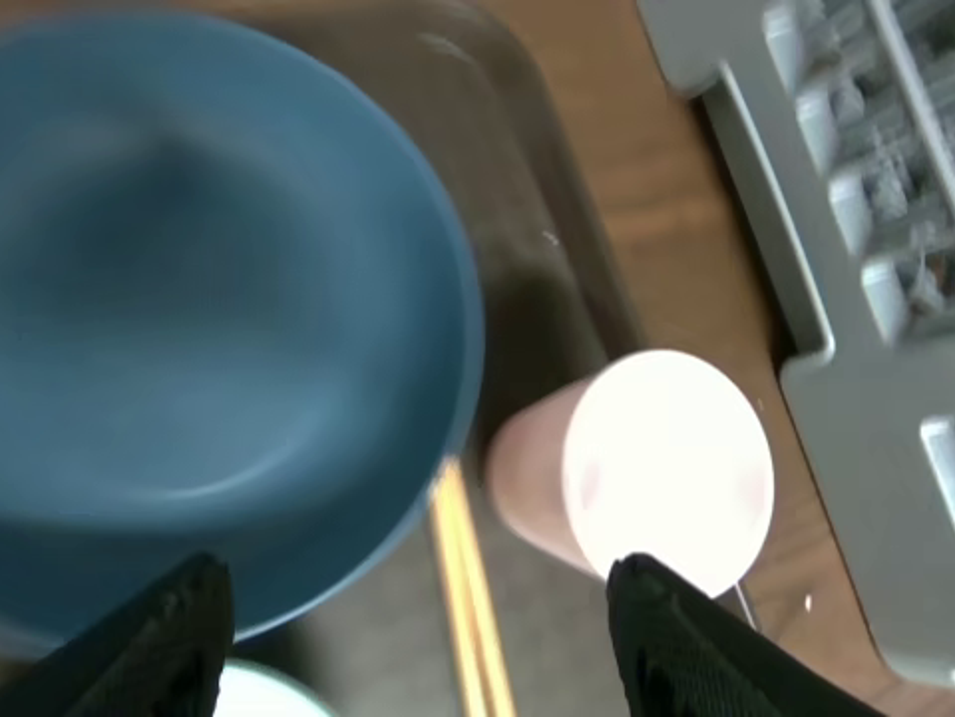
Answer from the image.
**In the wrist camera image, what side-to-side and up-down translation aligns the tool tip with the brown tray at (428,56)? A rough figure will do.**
0 cm to the right / 7 cm up

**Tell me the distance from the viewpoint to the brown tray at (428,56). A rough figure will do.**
30 cm

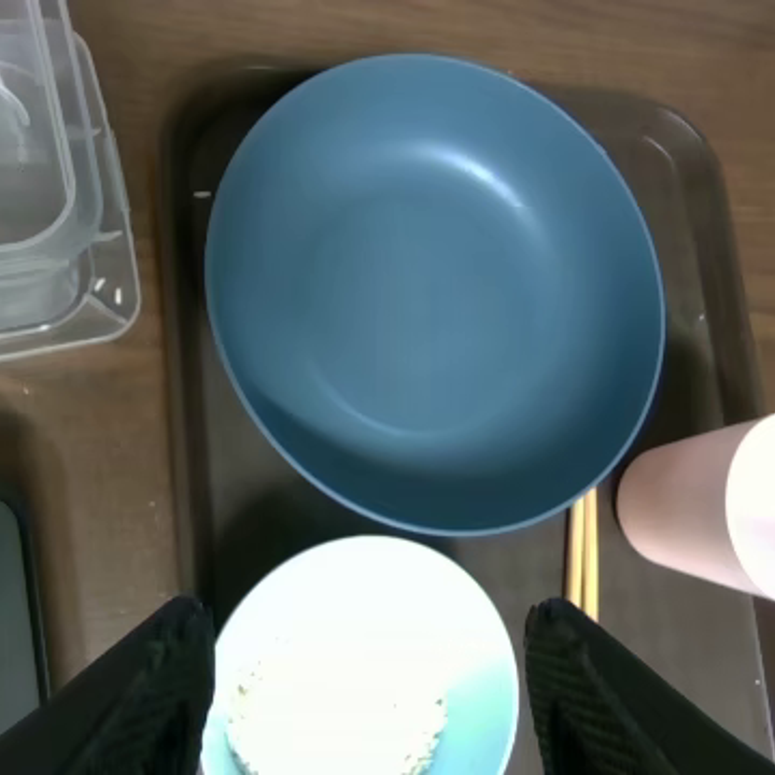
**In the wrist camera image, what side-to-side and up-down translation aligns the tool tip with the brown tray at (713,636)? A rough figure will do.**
18 cm to the right / 20 cm down

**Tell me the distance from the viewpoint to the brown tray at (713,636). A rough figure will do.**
35 cm

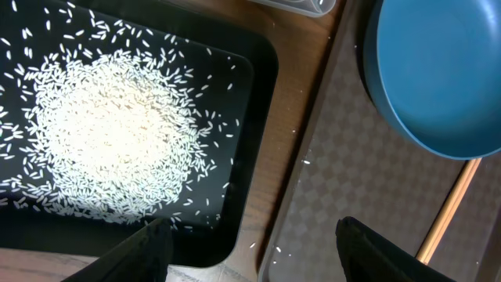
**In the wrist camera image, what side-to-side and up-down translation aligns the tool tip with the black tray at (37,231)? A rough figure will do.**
17 cm to the left / 8 cm down

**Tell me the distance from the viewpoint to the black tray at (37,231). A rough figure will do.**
19 cm

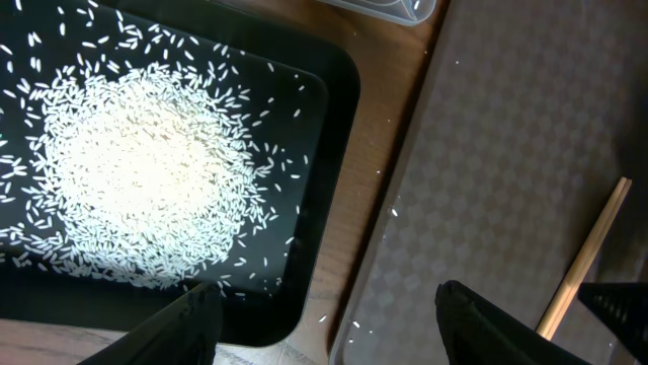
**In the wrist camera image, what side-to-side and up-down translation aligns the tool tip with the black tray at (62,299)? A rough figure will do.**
16 cm to the left / 8 cm down

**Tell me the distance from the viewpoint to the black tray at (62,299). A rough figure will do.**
20 cm

